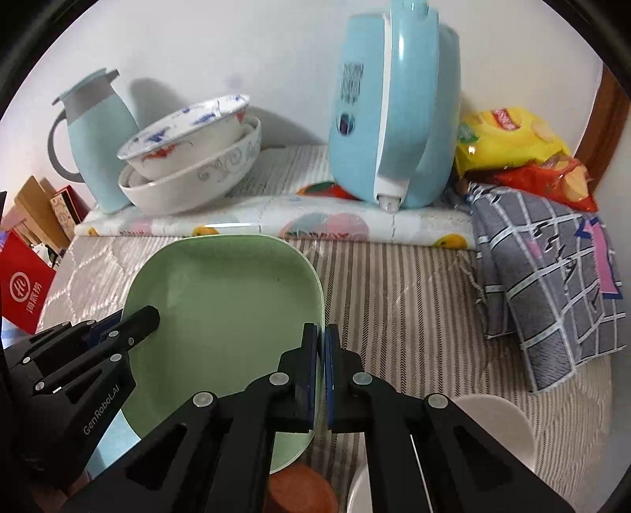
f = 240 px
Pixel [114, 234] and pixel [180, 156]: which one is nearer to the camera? Pixel [180, 156].
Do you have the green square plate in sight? Yes.
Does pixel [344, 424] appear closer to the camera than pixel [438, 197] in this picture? Yes.
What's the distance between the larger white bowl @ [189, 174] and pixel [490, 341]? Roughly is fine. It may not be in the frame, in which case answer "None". Roughly 312 millimetres.
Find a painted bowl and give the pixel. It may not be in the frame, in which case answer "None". [189, 130]
